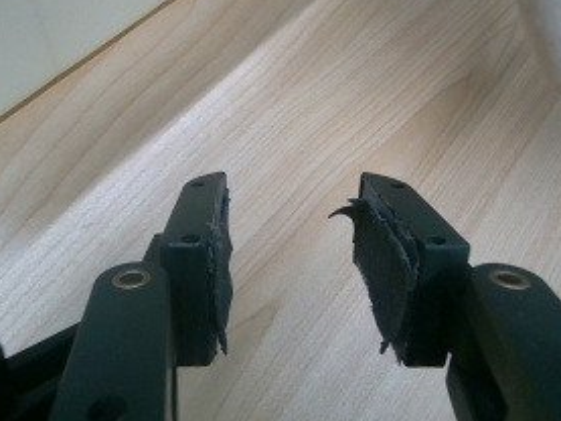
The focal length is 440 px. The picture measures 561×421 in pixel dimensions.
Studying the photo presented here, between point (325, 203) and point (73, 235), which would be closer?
point (73, 235)

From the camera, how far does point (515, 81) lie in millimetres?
214

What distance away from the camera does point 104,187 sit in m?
0.15

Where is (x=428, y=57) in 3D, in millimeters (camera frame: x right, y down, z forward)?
(69, -72, 209)

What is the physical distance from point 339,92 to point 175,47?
0.235 feet

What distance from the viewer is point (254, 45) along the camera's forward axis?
192mm

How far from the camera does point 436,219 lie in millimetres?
85

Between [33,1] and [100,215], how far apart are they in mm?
69

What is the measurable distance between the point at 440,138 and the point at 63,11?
0.498ft

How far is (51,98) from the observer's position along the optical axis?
162 millimetres

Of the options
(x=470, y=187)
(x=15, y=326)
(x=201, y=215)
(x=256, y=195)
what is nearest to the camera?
(x=201, y=215)

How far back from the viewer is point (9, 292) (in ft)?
0.43

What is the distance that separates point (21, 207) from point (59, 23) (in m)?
0.06

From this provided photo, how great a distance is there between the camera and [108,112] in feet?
0.54

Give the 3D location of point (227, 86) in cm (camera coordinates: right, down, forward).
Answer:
(-2.2, -5.1, 18.0)

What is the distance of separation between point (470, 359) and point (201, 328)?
0.151 feet

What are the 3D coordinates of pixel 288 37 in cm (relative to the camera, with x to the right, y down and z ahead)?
(0.3, -7.7, 19.7)

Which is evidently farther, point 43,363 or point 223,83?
point 223,83

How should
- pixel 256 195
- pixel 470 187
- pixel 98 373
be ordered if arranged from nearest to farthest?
pixel 98 373, pixel 256 195, pixel 470 187

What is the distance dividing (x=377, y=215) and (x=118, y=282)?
0.05 meters

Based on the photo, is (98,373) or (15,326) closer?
(98,373)

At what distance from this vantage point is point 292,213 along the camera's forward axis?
163 millimetres

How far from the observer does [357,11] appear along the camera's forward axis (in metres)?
0.21
